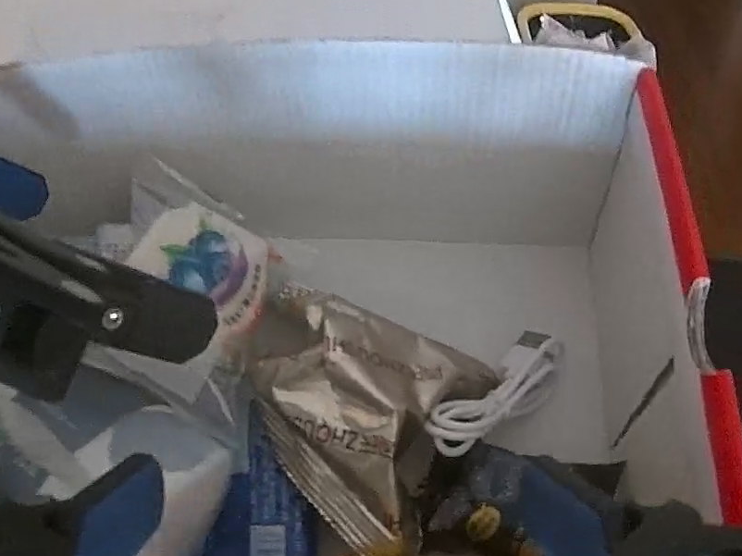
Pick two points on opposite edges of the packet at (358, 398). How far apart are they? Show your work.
Physical span ≈ 6.9 cm
Opposite edges: (311, 501), (393, 322)
Span in the image = √((393 - 311)² + (501 - 322)²) = 197 px
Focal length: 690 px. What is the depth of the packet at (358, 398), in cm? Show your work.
Depth = focal length · physical span / span in the image = 690 · 6.9 / 197 = 24.2 cm
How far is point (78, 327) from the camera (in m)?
0.105
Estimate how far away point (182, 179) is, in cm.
28.5
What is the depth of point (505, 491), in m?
0.215
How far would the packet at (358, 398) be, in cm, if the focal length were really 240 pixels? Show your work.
Depth = focal length · physical span / span in the image = 240 · 6.9 / 197 = 8.4 cm
